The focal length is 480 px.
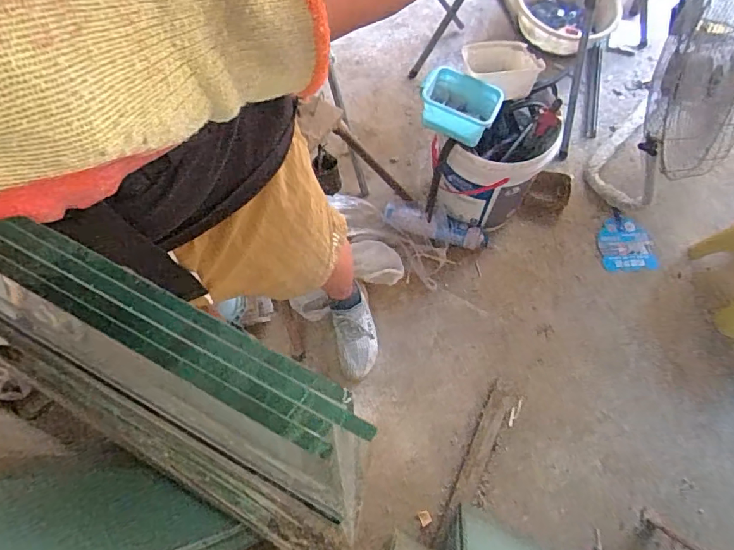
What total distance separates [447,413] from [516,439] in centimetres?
18.9

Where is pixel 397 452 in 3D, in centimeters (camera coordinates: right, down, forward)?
(8.5, 47.2, 126.0)

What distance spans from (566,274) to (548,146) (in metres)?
0.429

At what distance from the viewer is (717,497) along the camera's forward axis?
118.4 centimetres

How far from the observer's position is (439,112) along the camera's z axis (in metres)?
1.067

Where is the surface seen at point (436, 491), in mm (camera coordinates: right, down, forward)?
(178, 548, 1196)

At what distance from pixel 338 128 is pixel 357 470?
33.97 inches

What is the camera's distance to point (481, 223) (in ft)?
4.485

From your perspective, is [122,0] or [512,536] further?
[512,536]

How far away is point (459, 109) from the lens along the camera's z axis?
1.116 metres

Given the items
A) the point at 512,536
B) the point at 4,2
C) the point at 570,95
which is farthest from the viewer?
the point at 570,95

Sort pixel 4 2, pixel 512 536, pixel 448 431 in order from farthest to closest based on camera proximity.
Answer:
pixel 448 431 → pixel 512 536 → pixel 4 2

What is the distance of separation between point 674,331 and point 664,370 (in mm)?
126

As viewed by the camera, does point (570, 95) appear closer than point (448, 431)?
No

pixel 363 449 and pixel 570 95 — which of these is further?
pixel 570 95

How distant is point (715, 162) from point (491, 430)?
1.043 metres

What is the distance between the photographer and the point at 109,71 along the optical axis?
0.141 meters

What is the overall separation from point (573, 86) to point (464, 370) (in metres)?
0.936

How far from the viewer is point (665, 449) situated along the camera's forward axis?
4.039 ft

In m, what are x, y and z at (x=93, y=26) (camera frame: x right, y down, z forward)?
(-0.076, -0.070, 0.139)

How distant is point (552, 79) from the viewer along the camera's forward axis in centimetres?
124.3

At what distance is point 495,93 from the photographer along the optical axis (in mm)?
1067

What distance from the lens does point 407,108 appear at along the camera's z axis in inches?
65.85
